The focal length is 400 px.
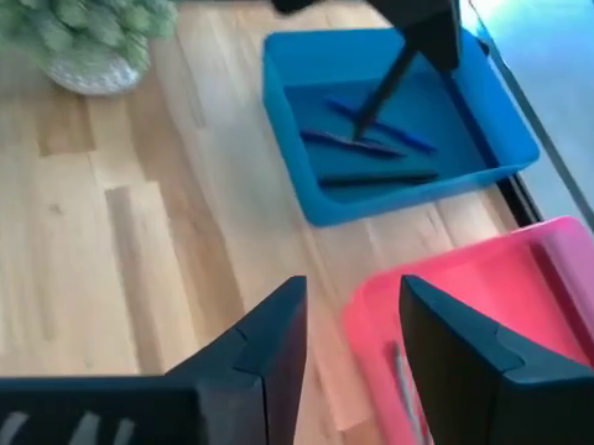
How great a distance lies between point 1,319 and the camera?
293mm

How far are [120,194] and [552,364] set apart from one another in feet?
1.146

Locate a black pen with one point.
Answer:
(394, 80)

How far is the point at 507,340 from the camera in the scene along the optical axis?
0.219 ft

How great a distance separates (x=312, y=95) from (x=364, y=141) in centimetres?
7.8

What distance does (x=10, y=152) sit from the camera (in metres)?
0.342

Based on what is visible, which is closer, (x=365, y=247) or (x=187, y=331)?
(x=187, y=331)

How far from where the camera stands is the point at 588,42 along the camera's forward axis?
225.0 centimetres

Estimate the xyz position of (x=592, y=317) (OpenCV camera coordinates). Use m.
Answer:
(0.297, 0.095, 0.382)

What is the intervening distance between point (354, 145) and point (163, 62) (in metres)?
0.213

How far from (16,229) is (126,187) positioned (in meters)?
0.085

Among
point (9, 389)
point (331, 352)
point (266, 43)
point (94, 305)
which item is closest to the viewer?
point (9, 389)

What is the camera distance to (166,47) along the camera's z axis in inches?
16.65

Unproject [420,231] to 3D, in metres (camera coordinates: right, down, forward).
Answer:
(0.126, 0.010, 0.404)

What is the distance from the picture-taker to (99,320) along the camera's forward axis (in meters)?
0.306

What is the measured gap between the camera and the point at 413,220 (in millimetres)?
408

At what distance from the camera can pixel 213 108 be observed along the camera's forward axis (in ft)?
1.335

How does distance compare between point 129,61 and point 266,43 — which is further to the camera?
point 266,43
